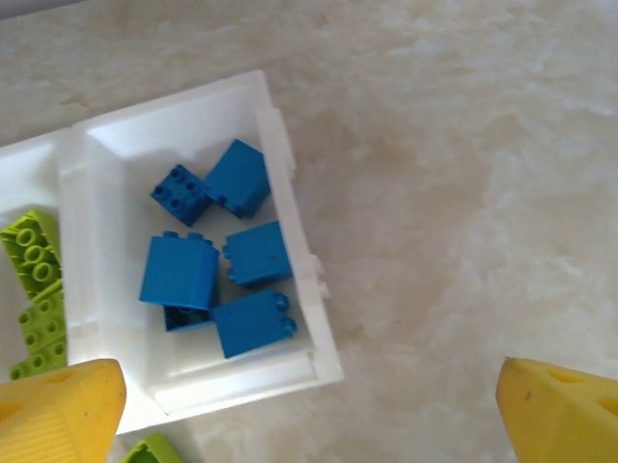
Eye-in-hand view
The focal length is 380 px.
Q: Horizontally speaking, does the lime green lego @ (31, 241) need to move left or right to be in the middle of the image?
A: Right
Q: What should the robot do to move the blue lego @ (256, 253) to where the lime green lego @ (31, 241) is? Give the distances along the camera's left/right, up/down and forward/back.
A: 16.7 cm left; 0.7 cm up; 3.3 cm forward
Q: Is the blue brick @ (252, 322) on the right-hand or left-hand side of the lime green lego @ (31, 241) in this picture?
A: Right
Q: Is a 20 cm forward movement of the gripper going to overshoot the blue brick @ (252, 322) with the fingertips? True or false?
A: True
